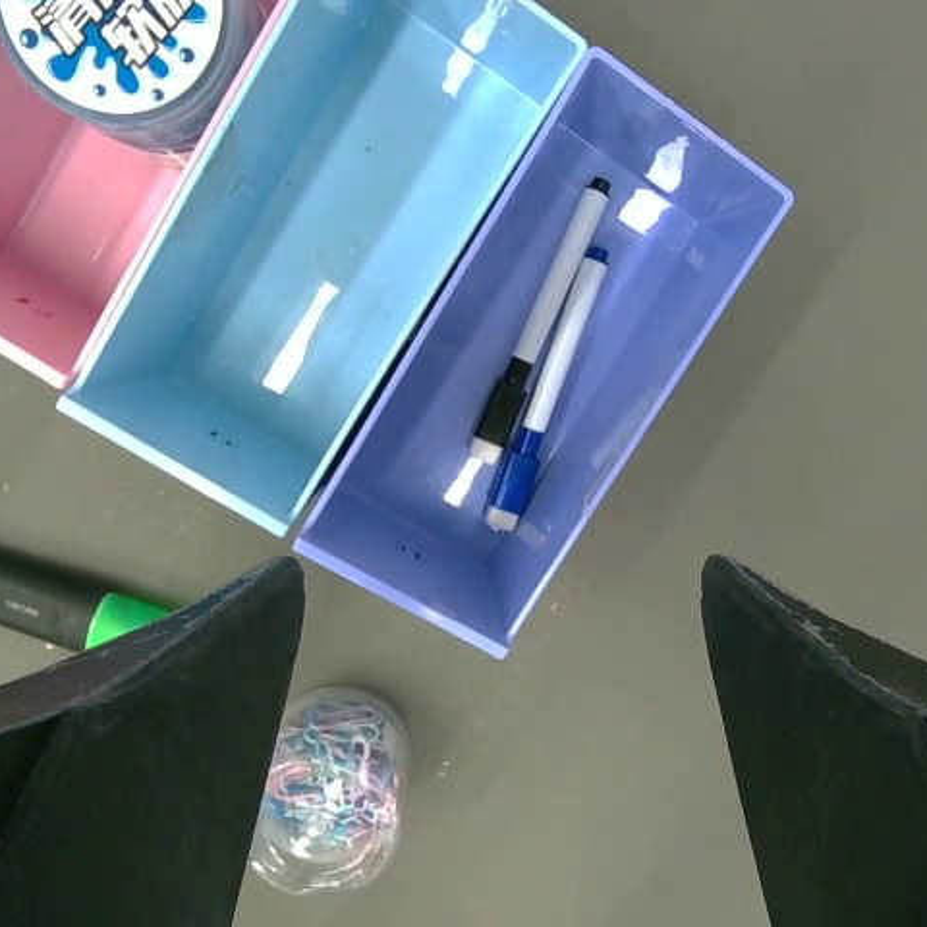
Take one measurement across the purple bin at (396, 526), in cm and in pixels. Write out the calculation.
True span ≈ 16.5 cm
Opposite edges: (400, 602), (694, 119)
Apparent span = √((694 − 400)² + (602 − 119)²) = 565 px
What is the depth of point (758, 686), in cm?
11.5
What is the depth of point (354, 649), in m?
0.312
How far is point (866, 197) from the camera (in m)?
0.293
